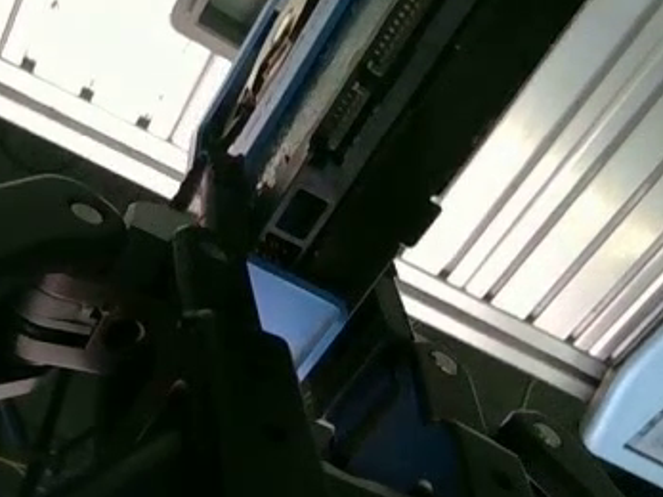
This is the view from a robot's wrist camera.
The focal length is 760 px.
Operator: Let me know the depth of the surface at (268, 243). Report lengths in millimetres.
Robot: 121 millimetres.
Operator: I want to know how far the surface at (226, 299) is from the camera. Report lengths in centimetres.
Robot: 10.3 centimetres.
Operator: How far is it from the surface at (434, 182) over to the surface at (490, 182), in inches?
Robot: 16.8 inches.
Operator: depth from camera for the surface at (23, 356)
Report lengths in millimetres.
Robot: 101 millimetres.
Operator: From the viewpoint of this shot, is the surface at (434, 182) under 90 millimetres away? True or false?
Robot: False.
